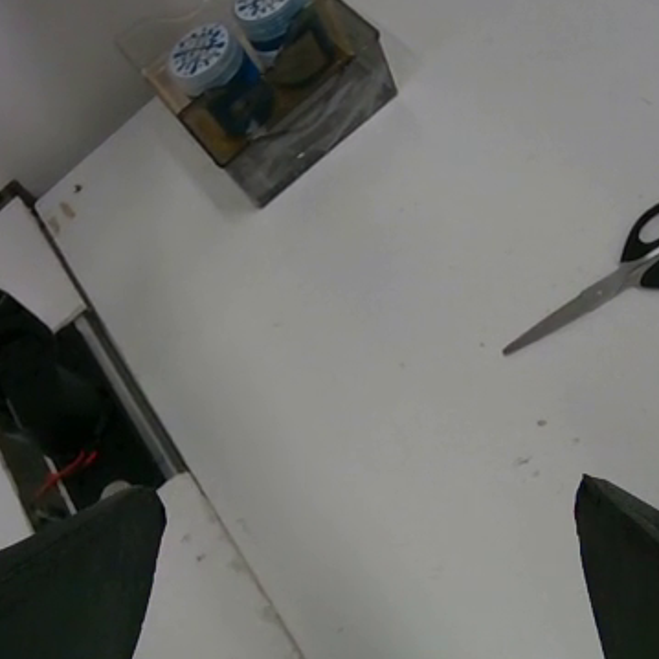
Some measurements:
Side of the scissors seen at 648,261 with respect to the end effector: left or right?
Right.
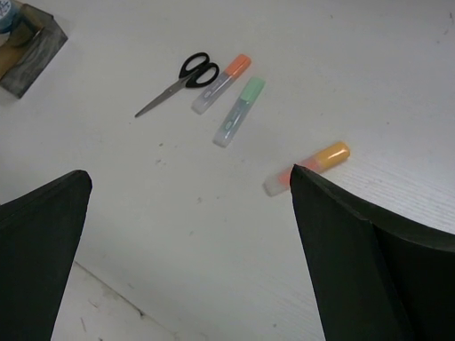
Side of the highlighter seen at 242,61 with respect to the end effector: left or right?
Right.
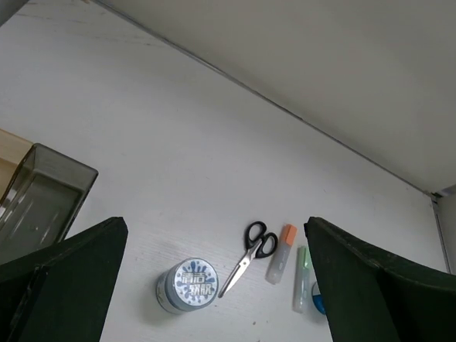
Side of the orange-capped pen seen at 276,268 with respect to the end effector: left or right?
Right.
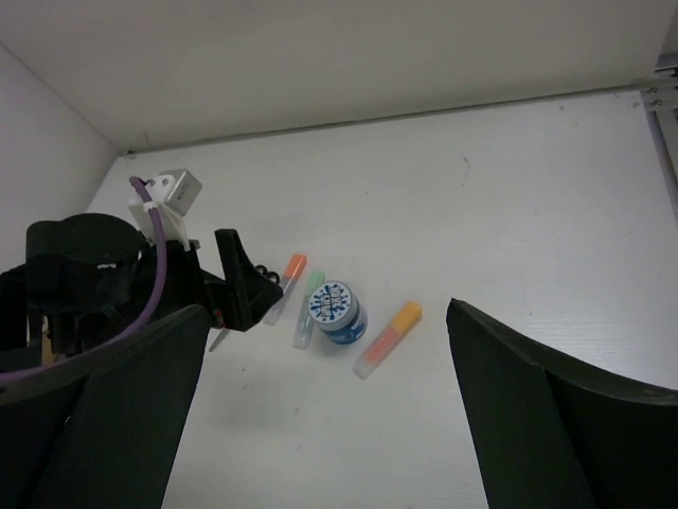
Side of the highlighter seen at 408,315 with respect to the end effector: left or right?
Right.
